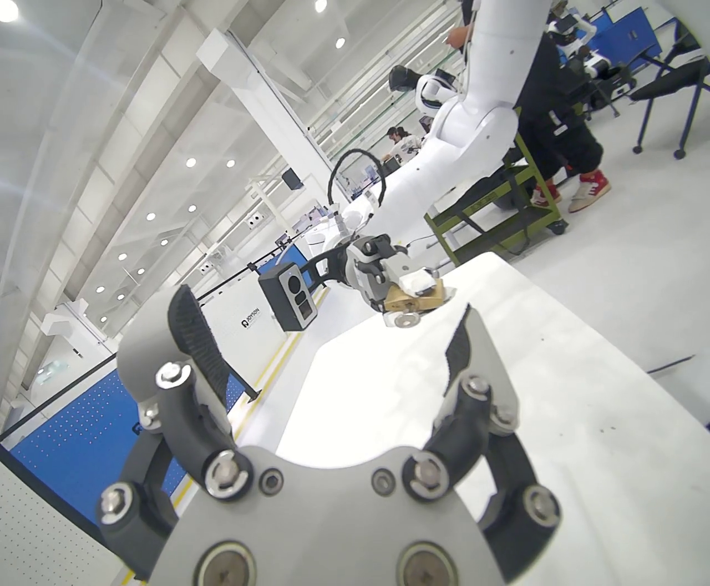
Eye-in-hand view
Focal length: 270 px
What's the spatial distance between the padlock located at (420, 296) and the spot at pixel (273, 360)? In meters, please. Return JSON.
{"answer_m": 3.167}

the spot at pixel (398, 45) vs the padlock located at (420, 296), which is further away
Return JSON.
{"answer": "spot at pixel (398, 45)"}

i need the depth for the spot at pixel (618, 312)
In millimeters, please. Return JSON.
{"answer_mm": 939}

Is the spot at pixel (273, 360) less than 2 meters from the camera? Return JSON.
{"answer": false}

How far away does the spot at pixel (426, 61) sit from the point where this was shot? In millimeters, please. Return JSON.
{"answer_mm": 4331}

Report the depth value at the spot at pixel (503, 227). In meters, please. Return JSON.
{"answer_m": 1.794}

